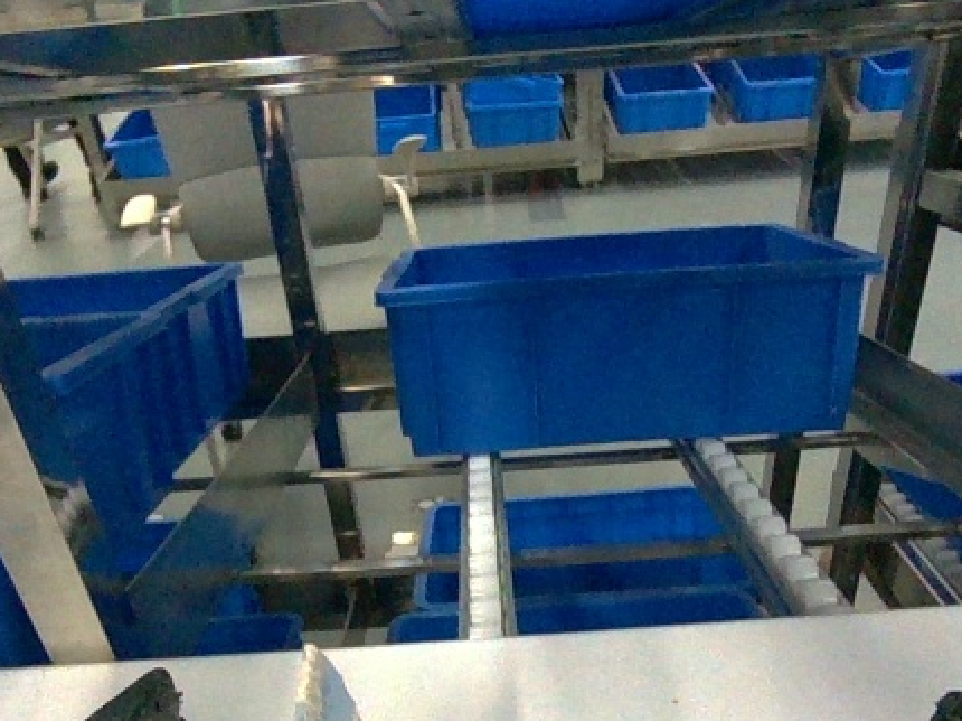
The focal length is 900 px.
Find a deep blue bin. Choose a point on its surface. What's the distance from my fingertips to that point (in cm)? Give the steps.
Where the fingertips would meet: at (552, 698), depth: about 10.1 cm
Deep blue bin: at (533, 352), depth: about 84.8 cm
Forward = object depth - fingertip depth = 84.8 - 10.1 = 74.7 cm
Right of the fingertips: about 4.9 cm
Down from the fingertips: about -15.9 cm
Distance = sqrt(forward^2 + right^2 + down^2) = sqrt(74.7^2 + 4.9^2 + (-15.9)^2) = 76.5 cm
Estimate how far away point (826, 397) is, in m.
0.87
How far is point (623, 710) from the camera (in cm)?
43.7
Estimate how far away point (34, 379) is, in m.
0.43
